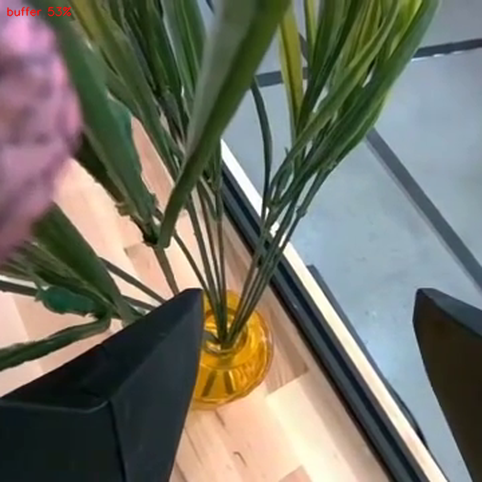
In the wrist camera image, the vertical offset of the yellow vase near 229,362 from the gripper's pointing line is 108 mm down.
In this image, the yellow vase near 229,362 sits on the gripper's left.
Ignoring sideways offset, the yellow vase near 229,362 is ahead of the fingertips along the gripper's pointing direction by 126 mm.
